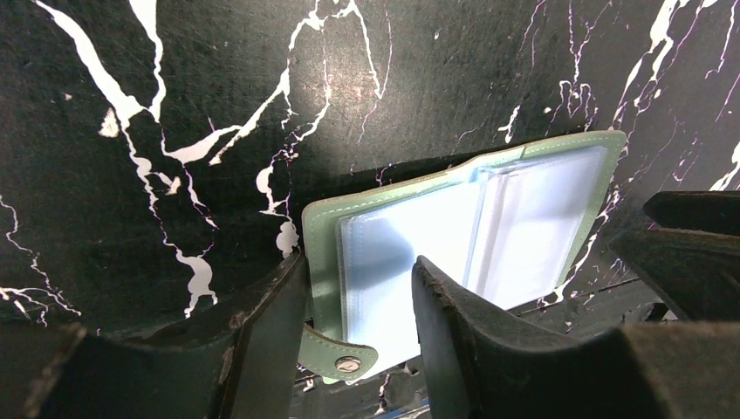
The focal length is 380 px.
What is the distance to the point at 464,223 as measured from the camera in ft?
0.54

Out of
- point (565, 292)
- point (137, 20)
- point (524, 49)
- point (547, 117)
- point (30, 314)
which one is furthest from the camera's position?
point (565, 292)

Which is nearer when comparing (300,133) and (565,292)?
(300,133)

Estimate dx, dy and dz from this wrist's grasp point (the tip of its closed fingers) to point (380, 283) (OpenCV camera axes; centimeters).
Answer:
(0.9, 1.1, 0.7)

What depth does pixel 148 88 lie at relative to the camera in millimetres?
98

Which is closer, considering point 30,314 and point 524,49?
point 30,314

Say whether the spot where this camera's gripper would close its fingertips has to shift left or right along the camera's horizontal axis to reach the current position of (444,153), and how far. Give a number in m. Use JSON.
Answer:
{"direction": "right", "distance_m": 0.035}

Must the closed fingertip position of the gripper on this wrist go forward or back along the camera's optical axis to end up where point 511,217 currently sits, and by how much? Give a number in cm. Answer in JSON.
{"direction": "forward", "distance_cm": 2.5}

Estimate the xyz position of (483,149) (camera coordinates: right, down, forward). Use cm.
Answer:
(5.0, -2.6, 15.7)

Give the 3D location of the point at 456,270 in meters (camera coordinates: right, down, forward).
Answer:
(0.044, 0.027, 0.177)

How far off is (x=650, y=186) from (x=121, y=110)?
27.4cm

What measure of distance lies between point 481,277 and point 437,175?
0.225 ft

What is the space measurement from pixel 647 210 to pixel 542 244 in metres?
0.05

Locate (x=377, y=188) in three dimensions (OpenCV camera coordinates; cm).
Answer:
(0.5, -0.9, 13.9)

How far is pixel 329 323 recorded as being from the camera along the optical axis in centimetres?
15.7

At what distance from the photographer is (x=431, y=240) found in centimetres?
15.8

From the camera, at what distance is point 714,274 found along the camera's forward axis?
0.452 feet

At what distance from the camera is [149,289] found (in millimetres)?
130

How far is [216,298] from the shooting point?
0.14 metres

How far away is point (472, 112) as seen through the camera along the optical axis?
14.4cm

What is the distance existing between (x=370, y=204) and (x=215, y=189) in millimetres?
52

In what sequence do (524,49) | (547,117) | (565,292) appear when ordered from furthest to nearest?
(565,292)
(547,117)
(524,49)

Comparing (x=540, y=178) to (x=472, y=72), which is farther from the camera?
(x=540, y=178)

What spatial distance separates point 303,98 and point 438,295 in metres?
0.07

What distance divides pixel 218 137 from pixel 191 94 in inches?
0.55

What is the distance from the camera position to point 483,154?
0.16m

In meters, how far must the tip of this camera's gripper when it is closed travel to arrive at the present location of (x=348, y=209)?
0.03
